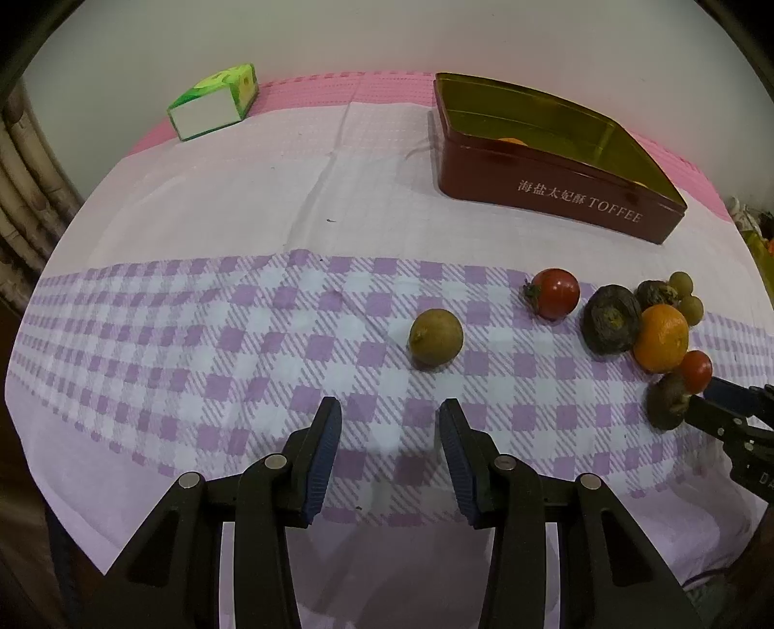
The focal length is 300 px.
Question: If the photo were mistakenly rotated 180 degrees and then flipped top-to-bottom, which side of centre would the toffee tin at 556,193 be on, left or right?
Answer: Left.

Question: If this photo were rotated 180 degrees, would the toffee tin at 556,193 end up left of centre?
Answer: Yes.

